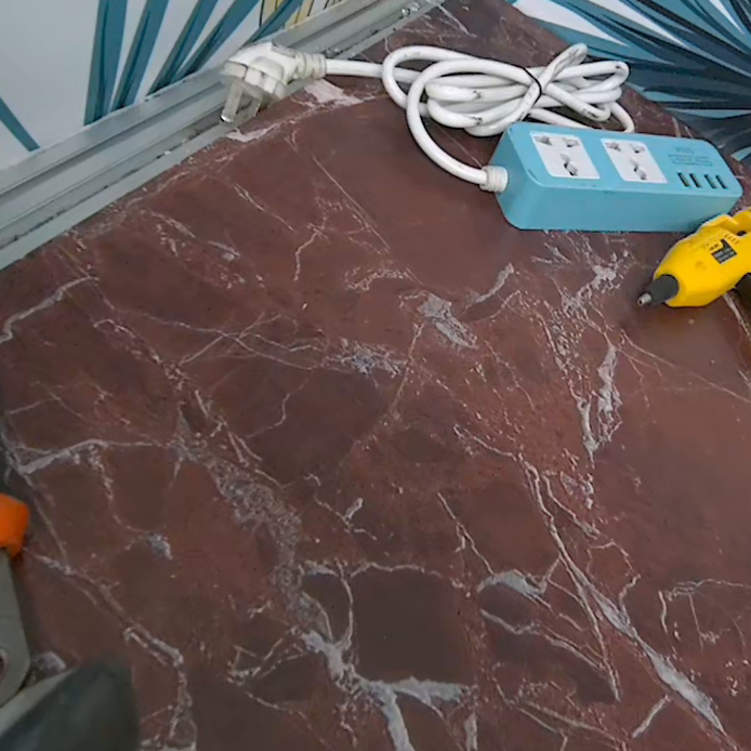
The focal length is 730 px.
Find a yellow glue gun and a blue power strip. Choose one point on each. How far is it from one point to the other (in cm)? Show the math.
Yellow glue gun: at (728, 259), depth ≈ 40.9 cm
Blue power strip: at (620, 182), depth ≈ 41.2 cm
Offset across the image ≈ 7.3 cm
Depth offset = 41.2 − 40.9 = 0.3 cm
Total distance = √(offset across the image² + depth offset²) = √(7.3² + 0.3²) = 7.3 cm
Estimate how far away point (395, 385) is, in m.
0.309
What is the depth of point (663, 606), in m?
0.292
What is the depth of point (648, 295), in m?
0.382
